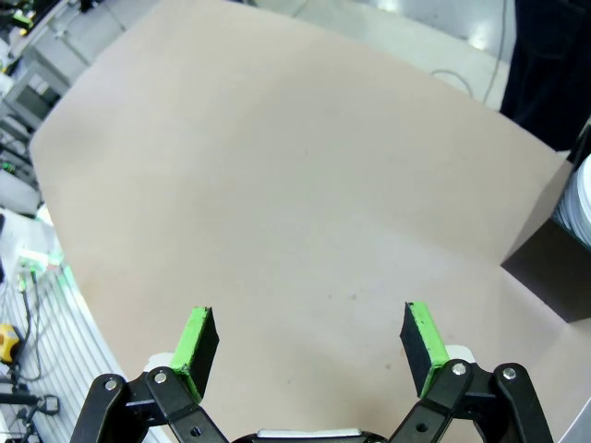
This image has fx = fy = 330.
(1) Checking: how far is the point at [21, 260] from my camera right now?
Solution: 63.5 centimetres.
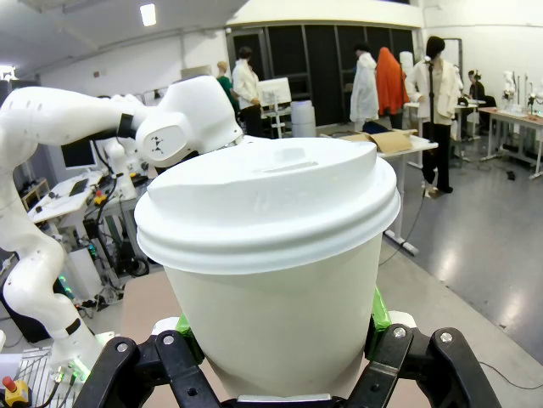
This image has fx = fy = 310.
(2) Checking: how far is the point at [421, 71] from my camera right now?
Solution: 277.5 centimetres.
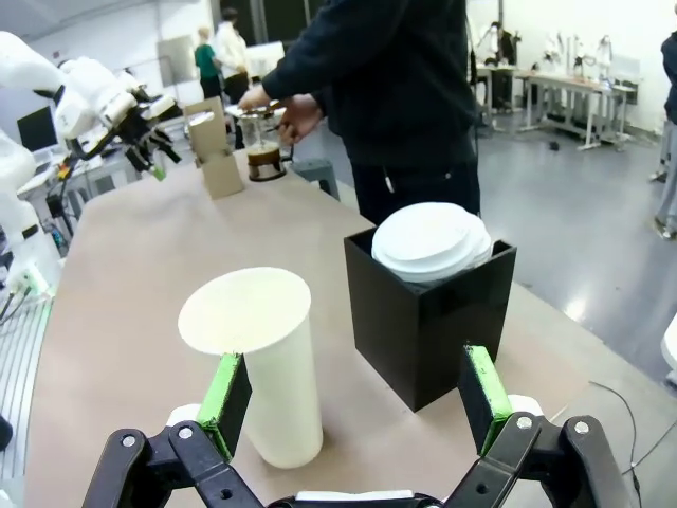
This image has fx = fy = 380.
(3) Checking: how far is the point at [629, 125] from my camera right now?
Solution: 469.5 centimetres.
